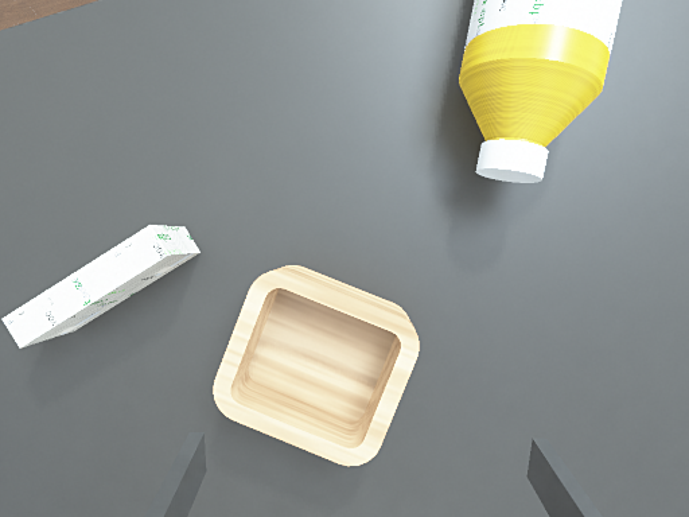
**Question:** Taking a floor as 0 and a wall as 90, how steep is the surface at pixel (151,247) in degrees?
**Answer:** 1 degree

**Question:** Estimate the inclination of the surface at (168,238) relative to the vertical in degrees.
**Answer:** 0 degrees

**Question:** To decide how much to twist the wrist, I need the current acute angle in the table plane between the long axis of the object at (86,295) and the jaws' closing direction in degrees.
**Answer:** 33 degrees

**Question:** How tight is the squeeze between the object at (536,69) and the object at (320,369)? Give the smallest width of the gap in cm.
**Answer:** 7.8 centimeters

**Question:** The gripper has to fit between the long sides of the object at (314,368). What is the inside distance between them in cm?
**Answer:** 6.0 centimeters

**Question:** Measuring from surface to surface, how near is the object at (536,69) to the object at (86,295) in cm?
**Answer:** 15.1 centimeters

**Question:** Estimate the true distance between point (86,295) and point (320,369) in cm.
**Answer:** 12.2 centimeters

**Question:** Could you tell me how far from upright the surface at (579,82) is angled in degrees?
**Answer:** 46 degrees

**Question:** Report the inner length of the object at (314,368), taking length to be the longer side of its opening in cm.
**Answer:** 6.8 centimeters

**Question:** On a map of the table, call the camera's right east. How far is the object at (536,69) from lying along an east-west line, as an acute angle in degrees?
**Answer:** 79 degrees

